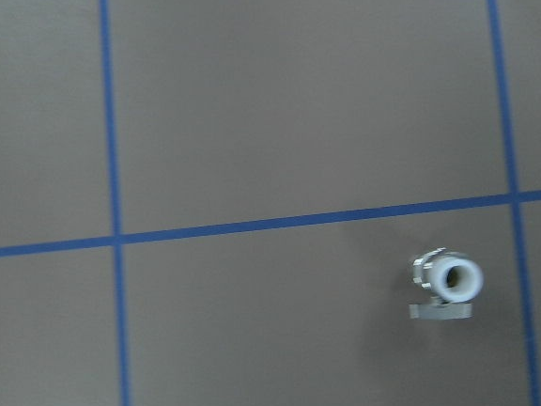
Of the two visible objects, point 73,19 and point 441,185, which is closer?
point 441,185

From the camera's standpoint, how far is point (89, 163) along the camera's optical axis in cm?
44.1

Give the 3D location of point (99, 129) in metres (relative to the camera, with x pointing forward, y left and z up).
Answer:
(0.441, 0.172, 0.074)

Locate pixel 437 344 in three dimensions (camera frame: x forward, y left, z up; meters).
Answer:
(0.416, -0.160, -0.136)

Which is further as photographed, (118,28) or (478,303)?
(118,28)

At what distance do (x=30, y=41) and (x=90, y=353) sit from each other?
322mm

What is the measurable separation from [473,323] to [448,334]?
0.03 m

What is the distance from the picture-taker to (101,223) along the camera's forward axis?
43.9cm

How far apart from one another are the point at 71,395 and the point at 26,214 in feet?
0.61

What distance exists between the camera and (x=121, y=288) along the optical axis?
17.21 inches

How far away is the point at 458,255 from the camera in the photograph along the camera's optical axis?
416 millimetres

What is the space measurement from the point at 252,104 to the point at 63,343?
304mm

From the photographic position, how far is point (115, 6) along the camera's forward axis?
1.453 ft

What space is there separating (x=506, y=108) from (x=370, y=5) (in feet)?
0.55

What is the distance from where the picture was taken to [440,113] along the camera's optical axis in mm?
420

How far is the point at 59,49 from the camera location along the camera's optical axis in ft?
1.46

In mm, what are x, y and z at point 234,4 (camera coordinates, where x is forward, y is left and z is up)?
(434, 36, 198)

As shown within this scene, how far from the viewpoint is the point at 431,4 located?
422mm

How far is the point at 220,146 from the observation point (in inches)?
17.04

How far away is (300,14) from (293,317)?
0.30 meters

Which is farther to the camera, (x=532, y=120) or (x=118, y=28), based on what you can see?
(x=118, y=28)
